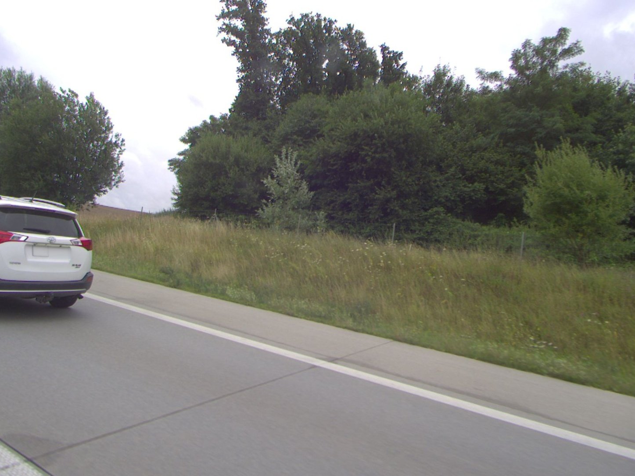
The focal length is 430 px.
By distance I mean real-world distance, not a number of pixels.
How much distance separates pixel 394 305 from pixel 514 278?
384 centimetres

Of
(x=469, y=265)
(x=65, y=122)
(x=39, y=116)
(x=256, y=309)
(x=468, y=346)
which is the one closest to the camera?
(x=468, y=346)

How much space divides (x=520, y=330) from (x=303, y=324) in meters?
5.67

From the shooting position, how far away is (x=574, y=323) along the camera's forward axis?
37.4 feet

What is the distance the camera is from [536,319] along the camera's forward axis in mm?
11450

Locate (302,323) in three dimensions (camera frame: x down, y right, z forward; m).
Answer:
(1.69, -0.32, 8.87)

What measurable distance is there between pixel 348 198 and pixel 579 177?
15171mm

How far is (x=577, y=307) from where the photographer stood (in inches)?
478

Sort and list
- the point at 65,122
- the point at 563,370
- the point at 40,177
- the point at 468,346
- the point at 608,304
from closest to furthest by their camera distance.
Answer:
the point at 563,370
the point at 468,346
the point at 608,304
the point at 40,177
the point at 65,122

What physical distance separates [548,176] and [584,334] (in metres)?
9.05

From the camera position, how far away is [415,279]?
45.9 feet

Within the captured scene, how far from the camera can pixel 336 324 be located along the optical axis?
915 centimetres

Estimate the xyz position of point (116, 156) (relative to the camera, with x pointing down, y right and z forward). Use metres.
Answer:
(-6.42, -16.52, 35.24)

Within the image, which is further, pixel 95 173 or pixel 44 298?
pixel 95 173

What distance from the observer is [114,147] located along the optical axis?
35622 mm

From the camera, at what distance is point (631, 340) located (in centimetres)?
1046

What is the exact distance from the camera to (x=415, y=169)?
96.0 feet

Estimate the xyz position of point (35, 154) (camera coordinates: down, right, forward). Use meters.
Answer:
(-5.98, -20.95, 31.63)

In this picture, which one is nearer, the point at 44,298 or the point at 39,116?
the point at 44,298

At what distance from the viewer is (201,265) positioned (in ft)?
55.7

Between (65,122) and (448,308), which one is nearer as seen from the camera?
(448,308)

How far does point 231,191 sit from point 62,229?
96.7ft

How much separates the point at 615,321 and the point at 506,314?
8.53ft
